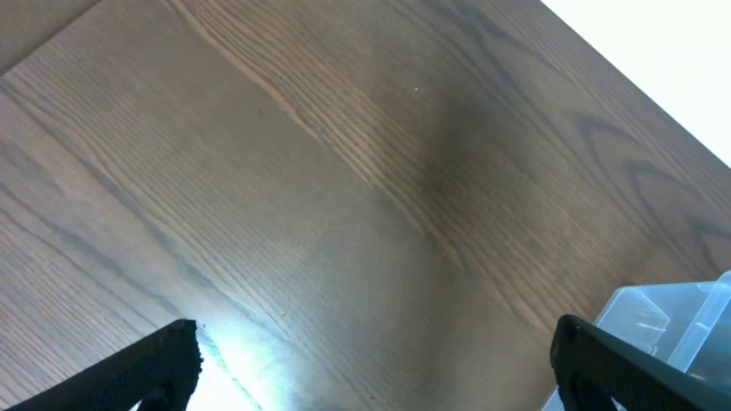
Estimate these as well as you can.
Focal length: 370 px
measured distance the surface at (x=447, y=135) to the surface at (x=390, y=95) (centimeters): 8
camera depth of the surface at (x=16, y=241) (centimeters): 37
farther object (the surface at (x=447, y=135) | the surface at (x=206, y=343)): surface at (x=447, y=135)
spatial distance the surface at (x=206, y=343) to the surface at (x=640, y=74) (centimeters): 63
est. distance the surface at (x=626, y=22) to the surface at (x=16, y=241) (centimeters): 73
